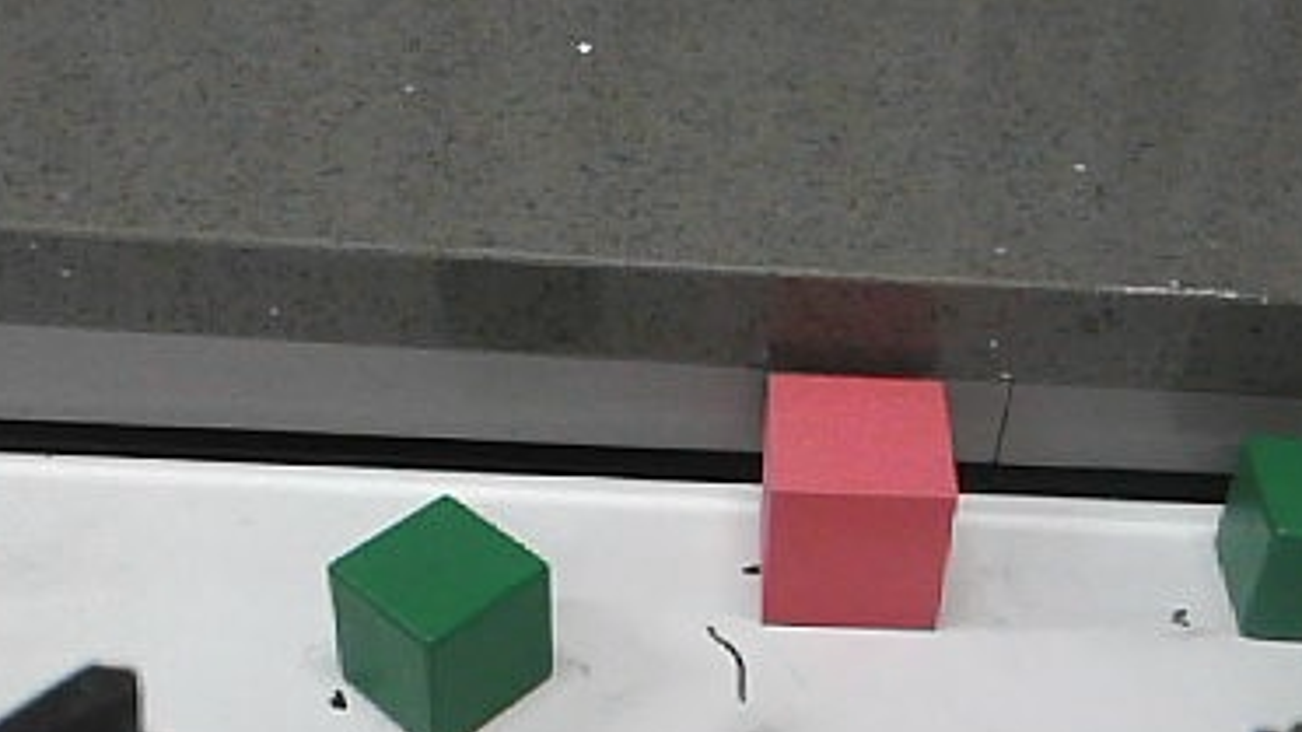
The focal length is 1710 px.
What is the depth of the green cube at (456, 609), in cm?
54.2
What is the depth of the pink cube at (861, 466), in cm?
56.5
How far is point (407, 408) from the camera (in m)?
0.617
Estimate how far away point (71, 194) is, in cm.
58.1
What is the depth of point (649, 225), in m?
0.583
